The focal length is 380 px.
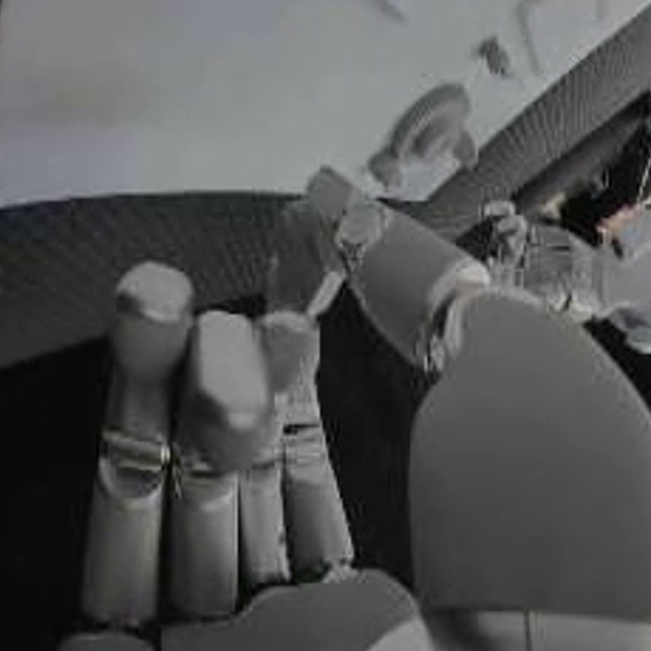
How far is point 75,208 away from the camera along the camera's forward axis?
148 millimetres

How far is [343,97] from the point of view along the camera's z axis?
0.19 m

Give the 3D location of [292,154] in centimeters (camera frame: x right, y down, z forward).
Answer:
(-1.9, -7.7, 20.8)

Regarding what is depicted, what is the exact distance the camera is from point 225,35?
119 mm

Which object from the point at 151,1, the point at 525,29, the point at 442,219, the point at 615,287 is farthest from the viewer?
the point at 442,219

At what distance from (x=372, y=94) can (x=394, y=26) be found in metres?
0.04

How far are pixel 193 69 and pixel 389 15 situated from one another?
0.284 ft

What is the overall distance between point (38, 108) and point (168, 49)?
4.5 cm

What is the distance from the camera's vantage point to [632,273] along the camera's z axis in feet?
0.99

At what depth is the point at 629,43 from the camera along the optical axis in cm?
29.3

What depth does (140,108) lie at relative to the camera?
12.4cm

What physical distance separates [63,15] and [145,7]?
0.080 ft

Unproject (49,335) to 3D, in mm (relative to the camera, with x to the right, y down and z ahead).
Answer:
(-176, 3, 208)

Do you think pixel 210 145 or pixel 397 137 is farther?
pixel 397 137

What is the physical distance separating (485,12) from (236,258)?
218mm

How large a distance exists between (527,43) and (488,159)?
218mm

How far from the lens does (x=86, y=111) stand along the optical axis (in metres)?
0.11

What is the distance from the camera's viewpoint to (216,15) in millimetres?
110

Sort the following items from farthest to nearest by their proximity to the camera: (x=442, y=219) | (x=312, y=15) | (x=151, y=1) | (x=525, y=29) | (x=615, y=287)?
(x=442, y=219), (x=615, y=287), (x=525, y=29), (x=312, y=15), (x=151, y=1)

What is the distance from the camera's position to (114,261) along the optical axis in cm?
19.8

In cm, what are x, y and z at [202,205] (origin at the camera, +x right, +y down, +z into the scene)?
(-7.0, -5.5, 20.7)

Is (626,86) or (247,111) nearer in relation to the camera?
(247,111)

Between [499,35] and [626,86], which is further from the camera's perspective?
[626,86]
